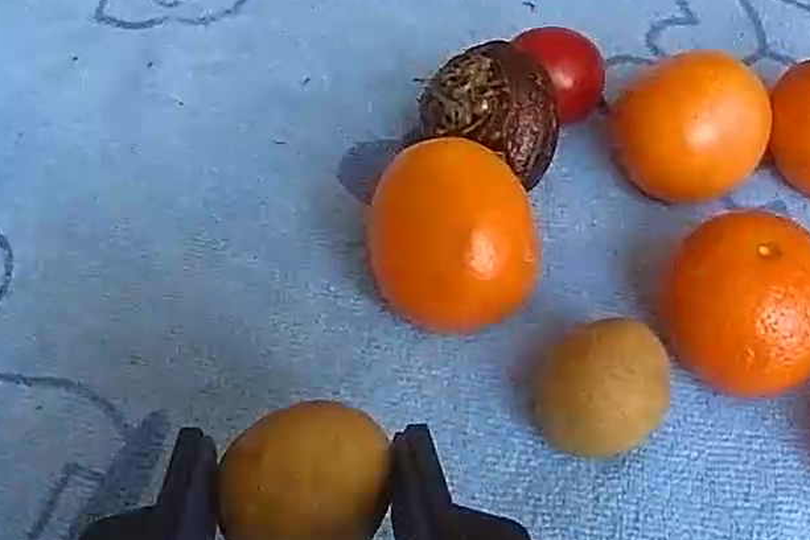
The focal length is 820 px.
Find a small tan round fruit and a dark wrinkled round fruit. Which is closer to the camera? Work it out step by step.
Small tan round fruit: pixel (307, 472), depth ≈ 11.0 cm
Dark wrinkled round fruit: pixel (490, 97), depth ≈ 18.3 cm
Comparison: 11.0 < 18.3
Closer: small tan round fruit
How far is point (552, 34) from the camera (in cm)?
20.5
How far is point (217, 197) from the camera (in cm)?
21.3
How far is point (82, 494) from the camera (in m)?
0.160
